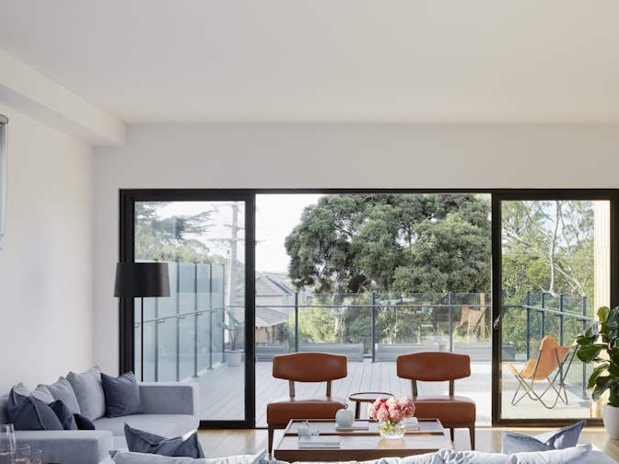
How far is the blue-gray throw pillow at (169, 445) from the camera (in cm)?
322.7
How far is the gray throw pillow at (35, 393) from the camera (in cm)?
480.1
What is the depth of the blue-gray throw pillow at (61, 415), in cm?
458.2
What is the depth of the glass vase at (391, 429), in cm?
483.6
